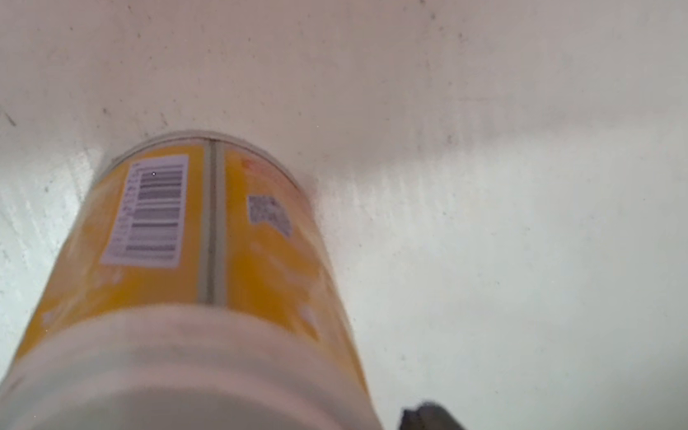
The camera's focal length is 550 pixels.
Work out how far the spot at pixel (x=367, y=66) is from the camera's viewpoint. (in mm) 137 mm.
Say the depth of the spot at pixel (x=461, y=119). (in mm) 149 mm.
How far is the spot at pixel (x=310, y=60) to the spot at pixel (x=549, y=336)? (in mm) 107 mm.
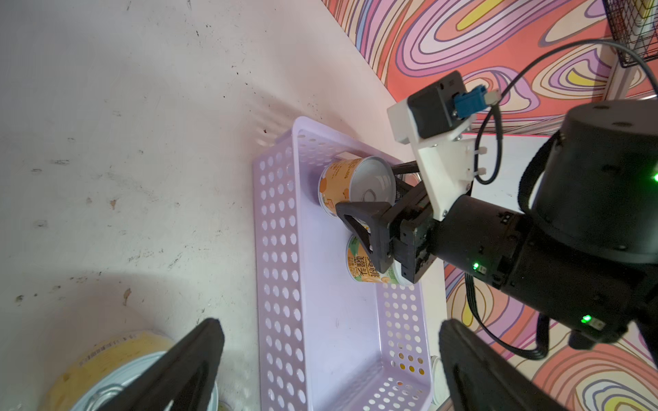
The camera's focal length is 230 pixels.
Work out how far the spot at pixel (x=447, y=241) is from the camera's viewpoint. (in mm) 198 mm.
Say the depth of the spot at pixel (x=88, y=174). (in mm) 157 mm.
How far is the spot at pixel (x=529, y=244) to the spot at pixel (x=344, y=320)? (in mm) 247 mm.
